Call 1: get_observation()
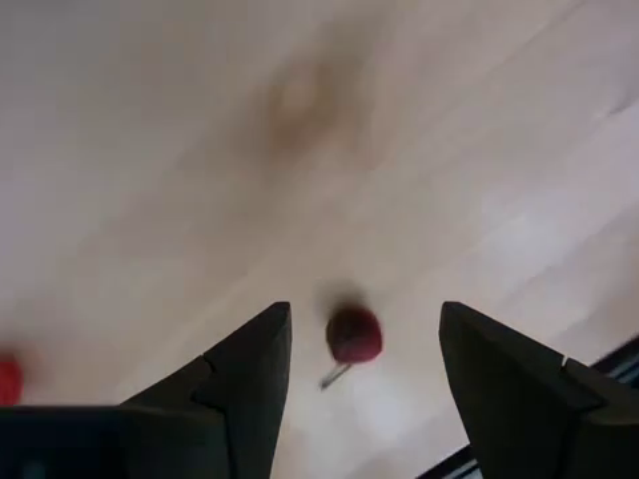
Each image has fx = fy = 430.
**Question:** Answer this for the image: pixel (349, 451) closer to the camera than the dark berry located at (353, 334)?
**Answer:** no

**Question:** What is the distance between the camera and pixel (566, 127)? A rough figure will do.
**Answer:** 170 millimeters

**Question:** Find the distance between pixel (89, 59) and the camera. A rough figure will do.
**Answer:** 117 millimeters

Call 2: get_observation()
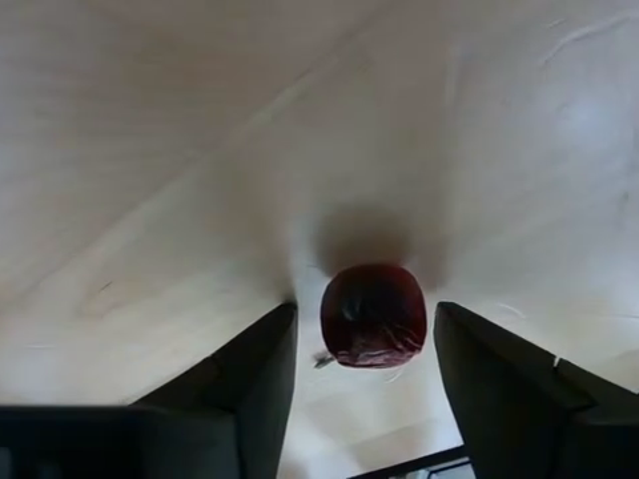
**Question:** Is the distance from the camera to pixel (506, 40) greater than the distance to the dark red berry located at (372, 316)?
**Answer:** no

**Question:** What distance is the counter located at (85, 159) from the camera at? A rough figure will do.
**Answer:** 73 millimeters

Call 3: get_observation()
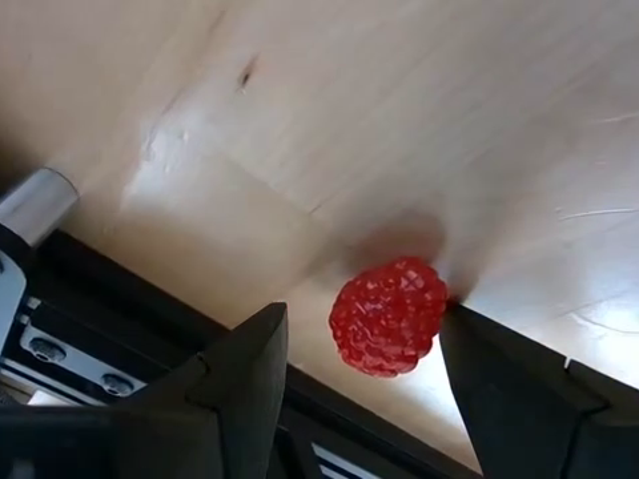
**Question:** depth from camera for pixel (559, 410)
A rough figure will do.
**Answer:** 61 millimeters

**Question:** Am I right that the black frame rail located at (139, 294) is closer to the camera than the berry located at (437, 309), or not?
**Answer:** no

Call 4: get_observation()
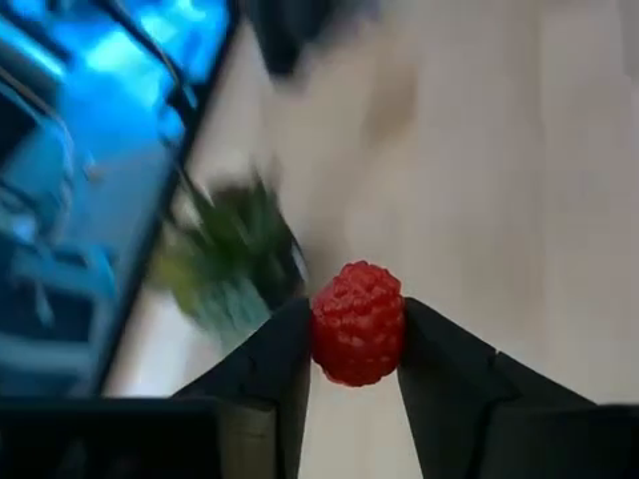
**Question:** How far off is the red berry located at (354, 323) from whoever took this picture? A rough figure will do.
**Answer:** 92 millimeters

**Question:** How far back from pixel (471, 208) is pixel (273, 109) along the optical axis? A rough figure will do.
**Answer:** 191 millimeters

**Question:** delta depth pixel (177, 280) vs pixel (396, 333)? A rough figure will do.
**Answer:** 213 millimeters

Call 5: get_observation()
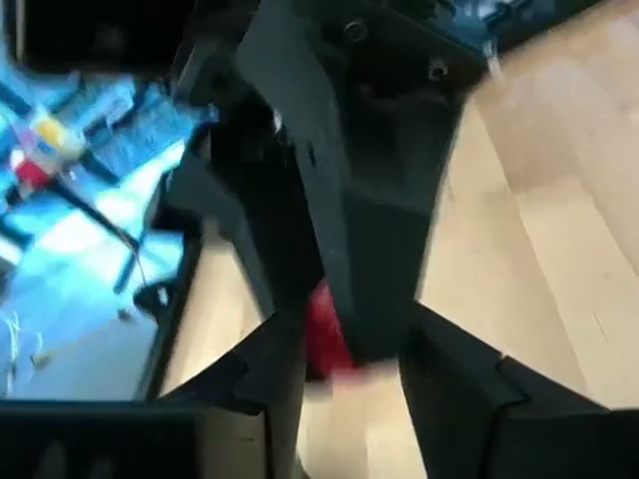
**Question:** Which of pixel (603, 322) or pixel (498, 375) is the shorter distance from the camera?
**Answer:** pixel (498, 375)

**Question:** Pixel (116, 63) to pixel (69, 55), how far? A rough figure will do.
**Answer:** 14 millimeters

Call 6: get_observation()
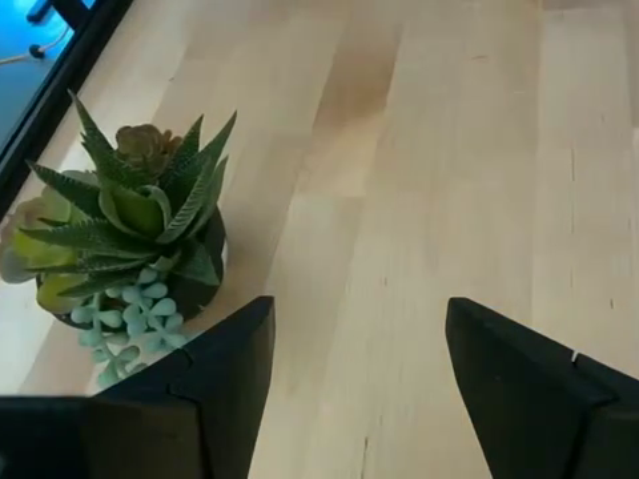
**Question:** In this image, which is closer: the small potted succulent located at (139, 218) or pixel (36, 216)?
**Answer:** the small potted succulent located at (139, 218)

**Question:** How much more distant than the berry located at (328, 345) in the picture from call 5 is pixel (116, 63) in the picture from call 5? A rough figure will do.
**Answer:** 46 millimeters

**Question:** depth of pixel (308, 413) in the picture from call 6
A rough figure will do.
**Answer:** 211 millimeters

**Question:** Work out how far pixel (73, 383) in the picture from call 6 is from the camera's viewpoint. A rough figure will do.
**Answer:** 249 millimeters

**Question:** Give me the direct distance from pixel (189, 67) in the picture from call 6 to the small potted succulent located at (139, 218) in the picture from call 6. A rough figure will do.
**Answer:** 239 millimeters

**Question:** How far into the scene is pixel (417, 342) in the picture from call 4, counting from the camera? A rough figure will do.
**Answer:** 86 millimeters

